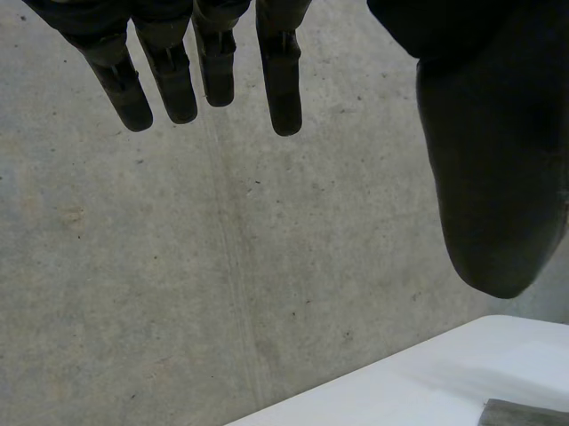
Along the camera's viewing axis, pixel 214,240 is 0.649 meters out.
Relative to the camera, pixel 28,76 sits at a depth of 0.553 meters.
Of pixel 278,305 and pixel 96,261, the more distant from the viewpoint is pixel 278,305.
